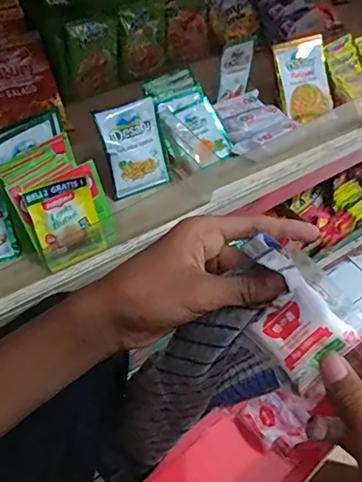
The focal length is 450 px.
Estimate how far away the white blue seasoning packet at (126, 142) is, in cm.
54.8
